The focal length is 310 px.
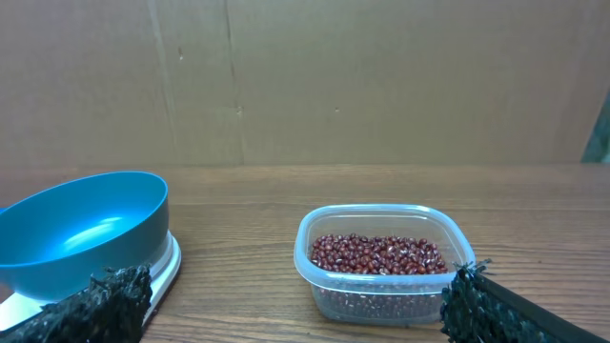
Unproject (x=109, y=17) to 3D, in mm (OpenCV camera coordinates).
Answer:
(-354, -279, 560)

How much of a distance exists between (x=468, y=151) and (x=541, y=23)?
0.24m

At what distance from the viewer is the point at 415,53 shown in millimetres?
542

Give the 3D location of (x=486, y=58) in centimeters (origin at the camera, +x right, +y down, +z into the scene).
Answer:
(32.1, -19.5, 53.5)

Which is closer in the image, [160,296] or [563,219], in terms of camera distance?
[160,296]

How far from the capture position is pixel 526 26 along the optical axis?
509 millimetres

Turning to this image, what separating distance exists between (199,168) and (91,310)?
61.0cm

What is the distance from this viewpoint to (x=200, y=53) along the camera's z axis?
0.57 meters

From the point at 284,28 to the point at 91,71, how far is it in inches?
15.44

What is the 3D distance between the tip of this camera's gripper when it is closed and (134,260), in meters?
0.25

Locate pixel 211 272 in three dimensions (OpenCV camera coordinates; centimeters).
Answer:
(-10.8, 12.1, 36.6)

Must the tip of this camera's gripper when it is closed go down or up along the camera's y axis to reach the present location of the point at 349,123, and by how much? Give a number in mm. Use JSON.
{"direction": "up", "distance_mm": 126}

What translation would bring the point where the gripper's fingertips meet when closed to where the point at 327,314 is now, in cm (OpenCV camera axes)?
(2.4, 10.4, 20.0)

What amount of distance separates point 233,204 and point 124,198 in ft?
0.54

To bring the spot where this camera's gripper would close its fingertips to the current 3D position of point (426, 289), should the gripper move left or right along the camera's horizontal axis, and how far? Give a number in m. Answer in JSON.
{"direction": "right", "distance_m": 0.098}

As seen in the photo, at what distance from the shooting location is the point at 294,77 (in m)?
0.58

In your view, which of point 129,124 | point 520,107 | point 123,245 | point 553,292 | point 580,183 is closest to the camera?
point 123,245

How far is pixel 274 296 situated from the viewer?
1.077ft

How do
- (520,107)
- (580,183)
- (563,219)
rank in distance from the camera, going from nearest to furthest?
(563,219)
(580,183)
(520,107)

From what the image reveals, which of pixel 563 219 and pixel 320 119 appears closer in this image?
pixel 563 219

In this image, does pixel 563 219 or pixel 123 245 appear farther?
pixel 563 219

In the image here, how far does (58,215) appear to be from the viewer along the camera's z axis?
0.35 metres

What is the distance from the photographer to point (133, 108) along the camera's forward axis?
2.058 ft

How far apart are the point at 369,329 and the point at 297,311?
71mm

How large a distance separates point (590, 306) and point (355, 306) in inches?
9.20

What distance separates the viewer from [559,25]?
1.656 feet

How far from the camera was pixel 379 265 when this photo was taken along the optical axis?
29.6 centimetres
